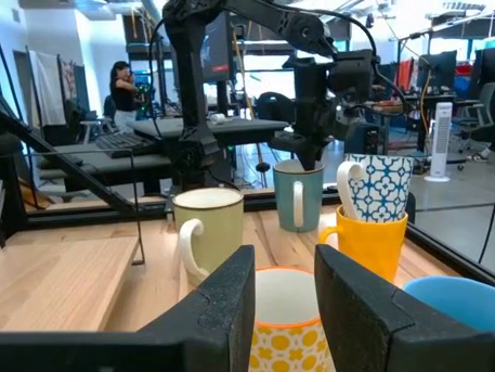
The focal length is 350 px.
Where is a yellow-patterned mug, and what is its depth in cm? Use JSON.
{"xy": [290, 353], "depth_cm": 23.8}
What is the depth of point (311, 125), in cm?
61.5
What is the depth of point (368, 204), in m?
0.449
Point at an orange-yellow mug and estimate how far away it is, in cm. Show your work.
Location: (369, 240)
Opposite edges: (323, 230), (401, 249)
Size in the image = √((401 - 323)² + (249 - 230)²) = 80 px
True size ≈ 10.6 cm
Distance = focal length · true size / size in the image = 350 · 10.6 / 80 = 46.4 cm
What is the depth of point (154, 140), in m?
1.053
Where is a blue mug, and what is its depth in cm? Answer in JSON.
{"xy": [297, 182], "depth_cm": 59.8}
